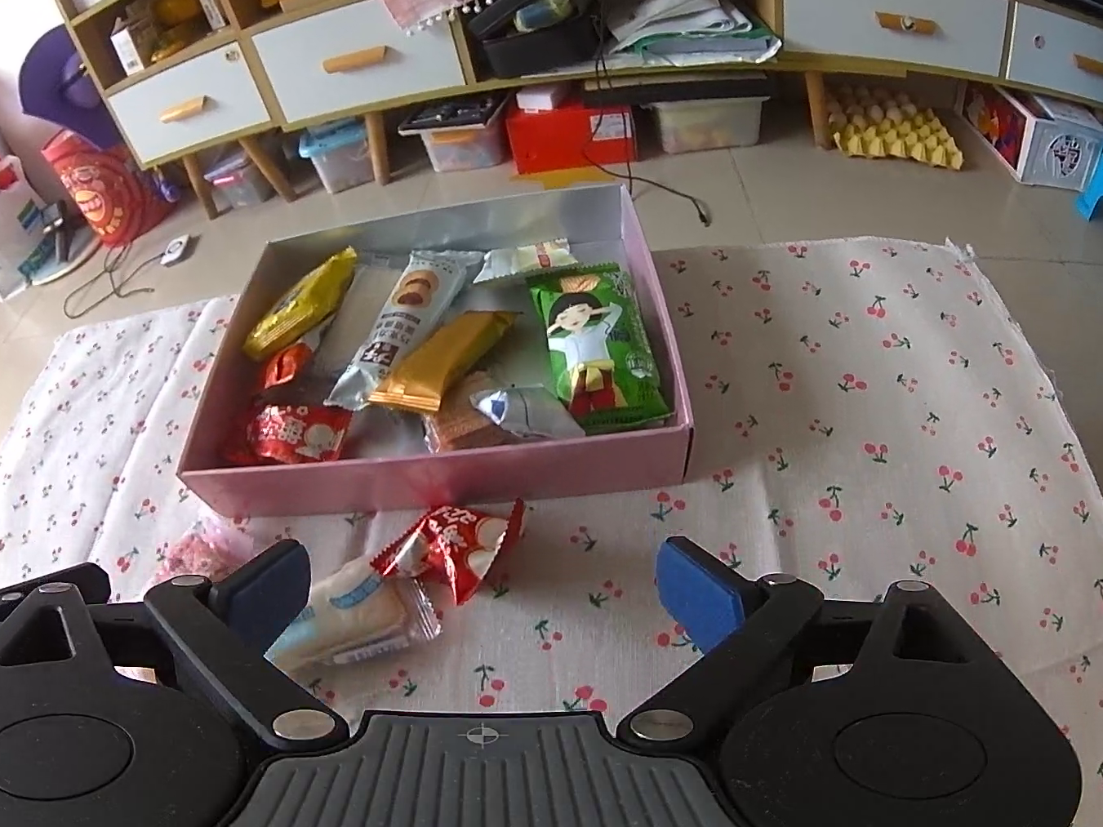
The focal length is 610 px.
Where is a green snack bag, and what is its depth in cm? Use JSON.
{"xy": [602, 365], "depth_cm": 27.2}
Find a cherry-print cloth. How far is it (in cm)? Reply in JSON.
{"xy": [883, 431], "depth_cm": 26.5}
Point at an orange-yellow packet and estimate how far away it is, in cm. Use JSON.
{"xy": [430, 369], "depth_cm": 30.5}
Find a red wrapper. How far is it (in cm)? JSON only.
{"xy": [452, 545], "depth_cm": 24.3}
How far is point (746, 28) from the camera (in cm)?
79.1
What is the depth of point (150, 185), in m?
1.31
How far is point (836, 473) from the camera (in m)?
0.26
